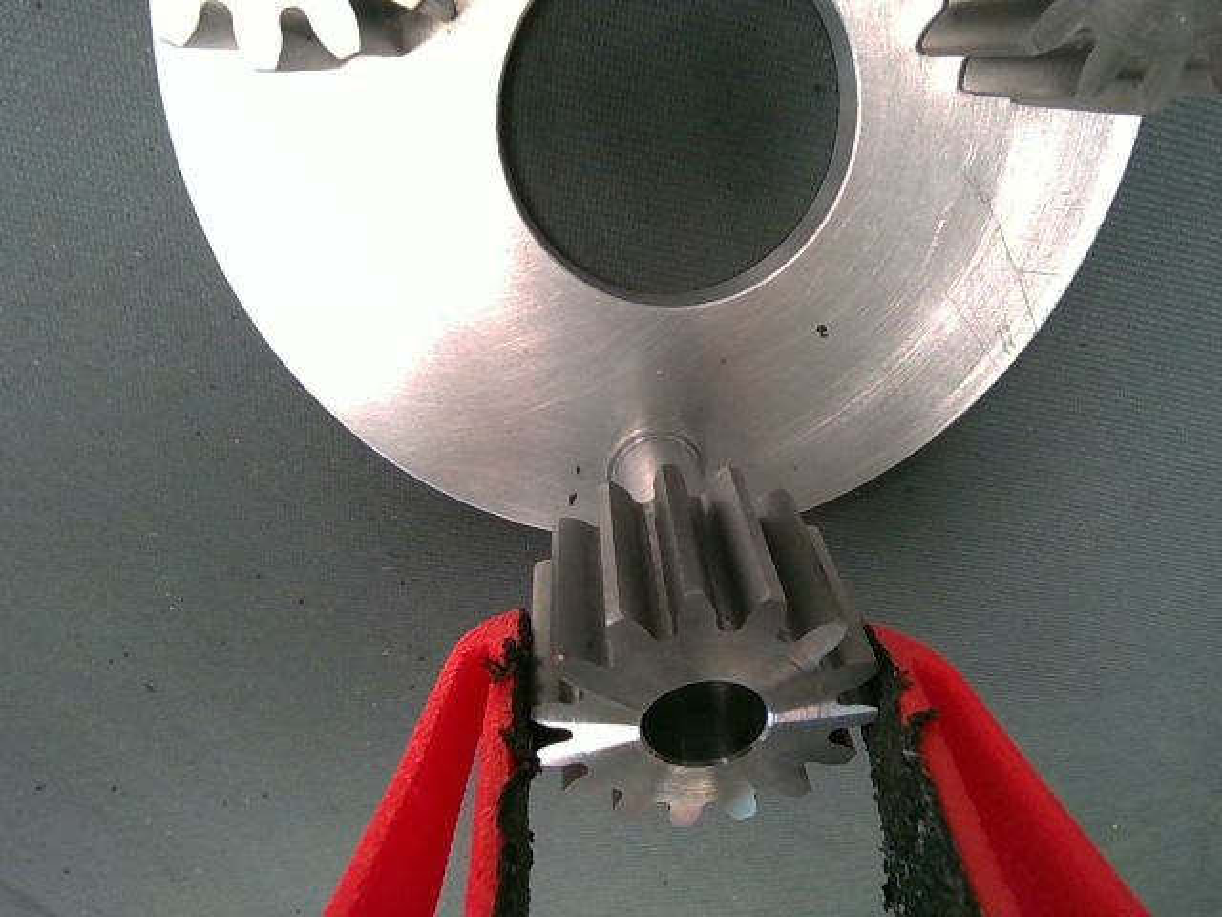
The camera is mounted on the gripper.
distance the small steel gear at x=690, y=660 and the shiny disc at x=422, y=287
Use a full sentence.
Measured in 3D, the distance from the small steel gear at x=690, y=660 to the shiny disc at x=422, y=287 is 6.7 cm.

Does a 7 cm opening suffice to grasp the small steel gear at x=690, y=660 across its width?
Yes

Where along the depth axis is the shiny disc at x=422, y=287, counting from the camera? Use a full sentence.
From the lens, the shiny disc at x=422, y=287 is about 10.9 cm away.

